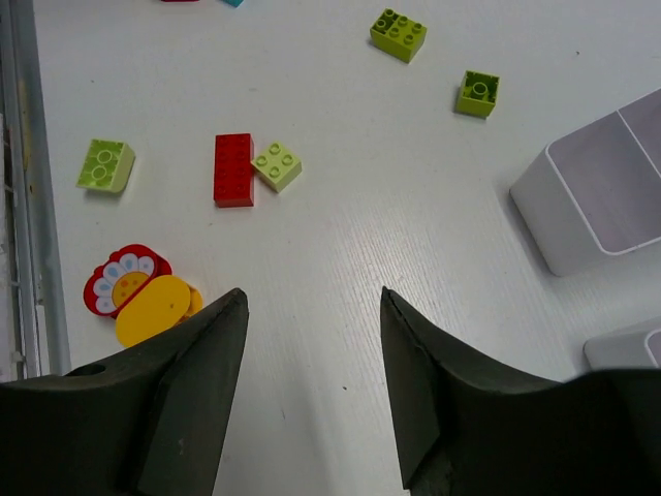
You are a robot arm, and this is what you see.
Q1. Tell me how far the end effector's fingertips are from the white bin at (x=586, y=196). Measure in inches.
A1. 11.7 in.

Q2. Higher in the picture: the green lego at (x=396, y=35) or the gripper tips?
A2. The green lego at (x=396, y=35).

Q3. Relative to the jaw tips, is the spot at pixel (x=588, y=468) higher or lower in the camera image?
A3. Lower.

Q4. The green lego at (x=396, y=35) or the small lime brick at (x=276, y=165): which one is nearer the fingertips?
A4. The small lime brick.

